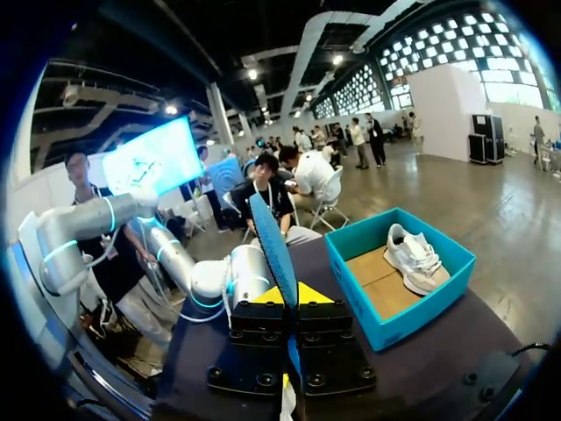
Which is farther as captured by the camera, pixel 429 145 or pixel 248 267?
pixel 429 145

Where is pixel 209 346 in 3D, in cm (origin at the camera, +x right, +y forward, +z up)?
(-26.1, 42.3, -40.8)

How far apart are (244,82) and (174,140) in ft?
16.781

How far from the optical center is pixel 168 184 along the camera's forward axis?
146.0 centimetres

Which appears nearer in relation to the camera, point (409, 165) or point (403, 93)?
point (409, 165)

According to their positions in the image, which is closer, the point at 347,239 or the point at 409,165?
the point at 347,239

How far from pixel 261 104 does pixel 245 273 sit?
725.6 centimetres

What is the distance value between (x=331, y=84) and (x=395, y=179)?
17.746 ft

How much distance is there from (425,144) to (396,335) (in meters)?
6.240

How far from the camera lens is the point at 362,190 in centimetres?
333.9

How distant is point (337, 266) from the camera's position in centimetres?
49.8

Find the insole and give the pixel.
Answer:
[272,240]

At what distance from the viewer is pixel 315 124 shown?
6297 millimetres

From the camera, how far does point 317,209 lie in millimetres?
2241

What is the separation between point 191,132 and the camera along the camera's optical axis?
4.823 ft

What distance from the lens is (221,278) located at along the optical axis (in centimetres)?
41.3

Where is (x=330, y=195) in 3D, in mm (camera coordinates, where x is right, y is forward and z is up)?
(429, 2096, 238)

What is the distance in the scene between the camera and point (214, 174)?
2.872m
